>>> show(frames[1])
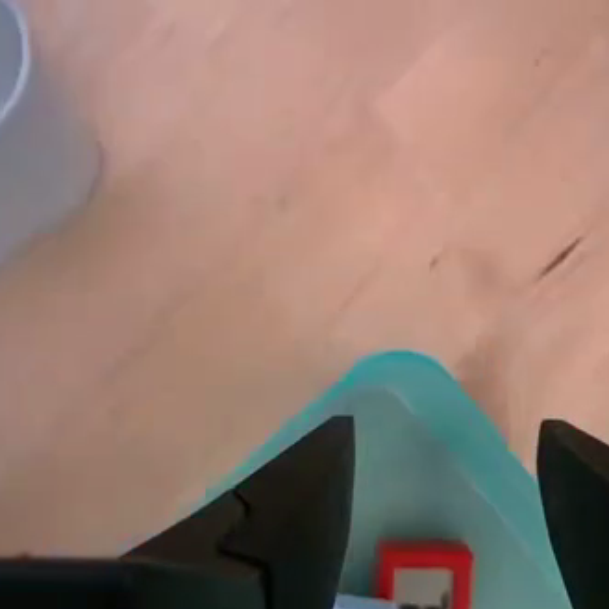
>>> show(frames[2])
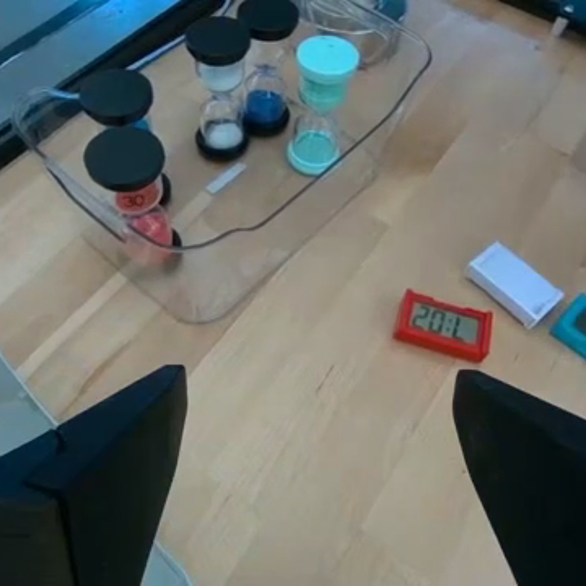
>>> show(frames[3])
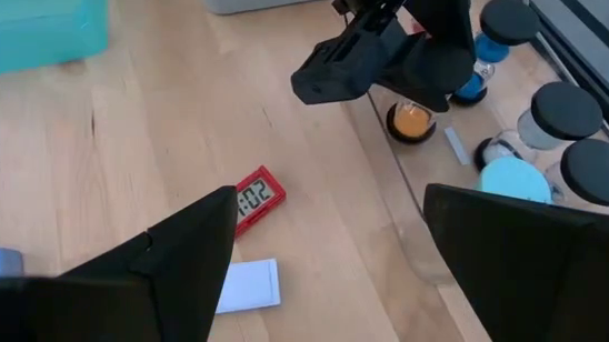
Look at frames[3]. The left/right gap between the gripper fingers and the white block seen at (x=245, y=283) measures 2.2 inches left.
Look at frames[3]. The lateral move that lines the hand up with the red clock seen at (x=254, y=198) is 2.1 inches left.
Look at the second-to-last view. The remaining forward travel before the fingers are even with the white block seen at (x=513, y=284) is 10.4 inches.
